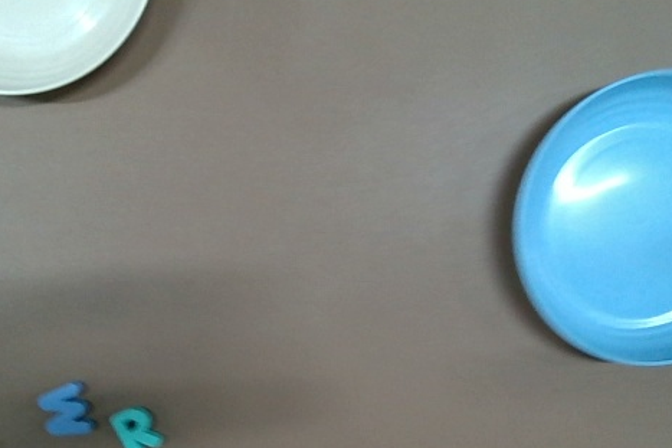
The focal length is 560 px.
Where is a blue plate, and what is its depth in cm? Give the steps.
Location: (645, 232)
Edges: (643, 74), (643, 363)
Size in the image = 363 - 74 = 289 px
Physical size ≈ 19.5 cm
Distance from the camera = focal length * physical size / size in the image = 560 * 19.5 / 289 = 37.8 cm
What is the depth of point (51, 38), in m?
0.372
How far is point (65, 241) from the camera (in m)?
0.396
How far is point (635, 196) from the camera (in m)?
0.388
